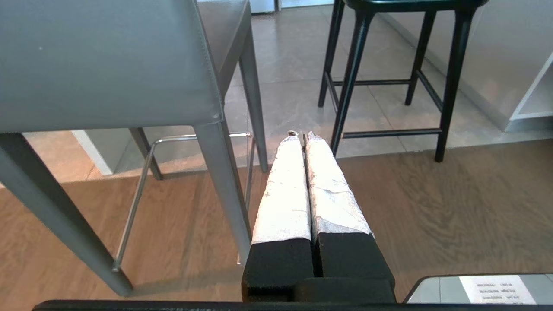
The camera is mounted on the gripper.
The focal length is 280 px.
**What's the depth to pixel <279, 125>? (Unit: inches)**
48.4 in, roughly.

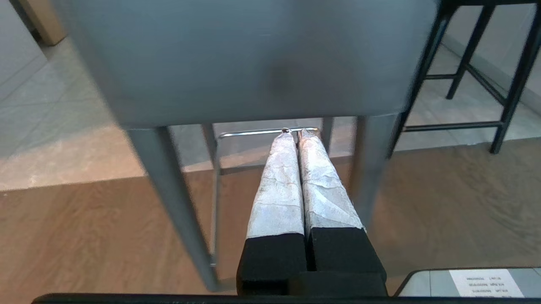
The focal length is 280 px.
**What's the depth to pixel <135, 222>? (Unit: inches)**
35.0 in, roughly.

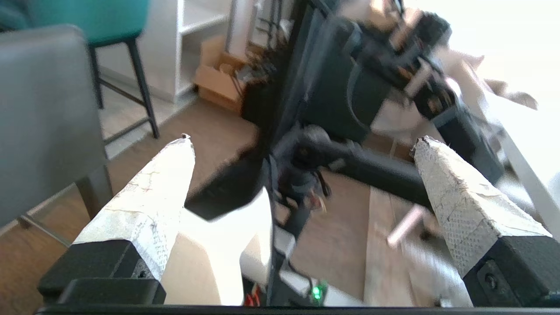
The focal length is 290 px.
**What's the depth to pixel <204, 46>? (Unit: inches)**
66.1 in, roughly.

